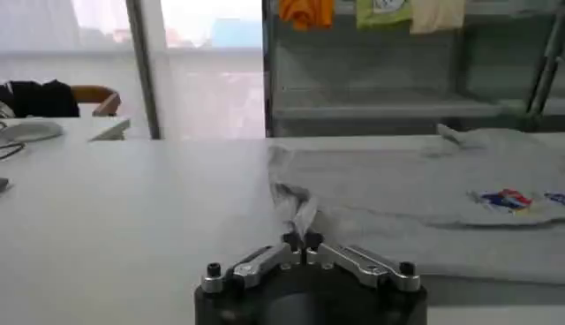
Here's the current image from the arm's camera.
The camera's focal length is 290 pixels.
depth reading for the surface at (58,192)	0.39 metres
farther target (the surface at (548,301), the surface at (169,129))	the surface at (169,129)
farther of the surface at (191,82) and the surface at (317,51)	the surface at (191,82)
